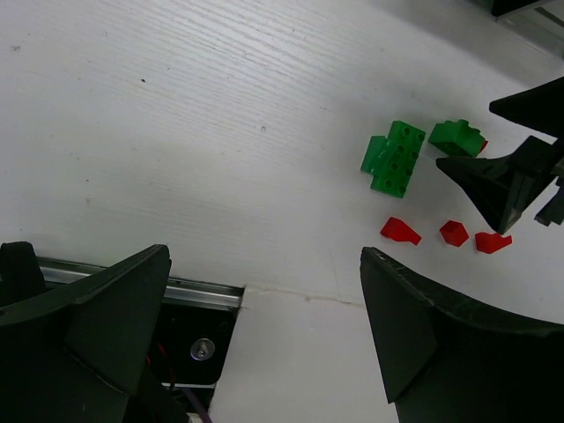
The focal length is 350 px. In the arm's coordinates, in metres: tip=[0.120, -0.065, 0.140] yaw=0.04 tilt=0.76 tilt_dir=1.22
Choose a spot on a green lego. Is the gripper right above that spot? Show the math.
Green lego: at (390, 158)
Going straight down, the gripper lands at: (212, 205)
Gap right in the picture ≈ 0.156 m
Gap up in the picture ≈ 0.036 m
Picture right, in the arm's axes = (cos(yaw), sin(yaw)) = (cos(0.04), sin(0.04)) = (0.999, 0.040)
Picture up, in the arm's axes = (-sin(yaw), cos(yaw)) = (-0.040, 0.999)
Move = gap right × picture right + gap up × picture up = 0.156 × (0.999, 0.040) + 0.036 × (-0.040, 0.999) = (0.154, 0.042) m
New position = tip + move = (0.120, -0.065) + (0.154, 0.042) = (0.274, -0.023) m
Distance to move = √(0.154² + 0.042²) = 0.160 m
Lined up (within 0.02 m)? 0.160 ≥ 0.02, so no
